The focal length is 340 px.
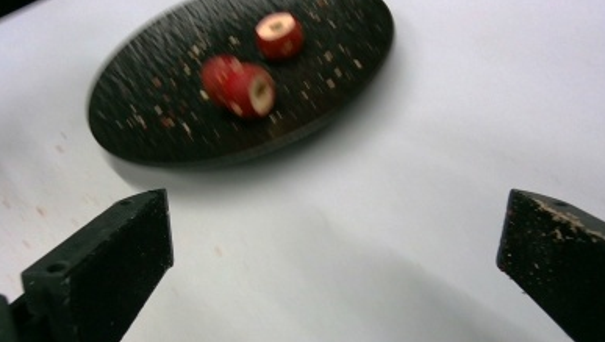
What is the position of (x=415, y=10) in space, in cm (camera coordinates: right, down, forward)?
(8.4, -12.1, 25.3)

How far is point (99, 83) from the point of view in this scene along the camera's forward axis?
0.238 meters

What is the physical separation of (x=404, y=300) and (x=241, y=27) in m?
0.232

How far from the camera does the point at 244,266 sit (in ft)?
0.508

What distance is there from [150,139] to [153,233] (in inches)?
5.18

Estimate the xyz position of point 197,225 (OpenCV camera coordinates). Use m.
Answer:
(-0.054, 0.028, 0.174)

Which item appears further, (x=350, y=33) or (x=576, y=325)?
(x=350, y=33)

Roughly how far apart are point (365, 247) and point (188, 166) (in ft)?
0.311

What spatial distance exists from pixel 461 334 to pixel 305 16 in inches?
8.99

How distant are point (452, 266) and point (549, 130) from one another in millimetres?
90

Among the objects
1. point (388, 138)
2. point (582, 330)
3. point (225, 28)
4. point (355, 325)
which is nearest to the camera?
point (582, 330)

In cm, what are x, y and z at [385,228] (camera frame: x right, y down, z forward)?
(3.7, 2.6, 15.2)

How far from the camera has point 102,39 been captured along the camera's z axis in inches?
13.25

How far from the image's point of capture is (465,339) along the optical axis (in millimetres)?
119

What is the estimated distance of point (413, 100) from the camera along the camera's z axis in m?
0.197

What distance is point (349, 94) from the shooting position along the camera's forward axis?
6.99 inches

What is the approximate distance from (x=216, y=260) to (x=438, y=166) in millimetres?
116

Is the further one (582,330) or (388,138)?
(388,138)

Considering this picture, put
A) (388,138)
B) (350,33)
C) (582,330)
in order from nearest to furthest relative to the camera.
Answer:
(582,330), (388,138), (350,33)

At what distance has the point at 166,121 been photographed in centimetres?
21.2

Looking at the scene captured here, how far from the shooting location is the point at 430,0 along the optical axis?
25.6cm

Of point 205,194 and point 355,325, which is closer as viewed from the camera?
point 355,325

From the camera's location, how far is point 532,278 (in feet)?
0.263
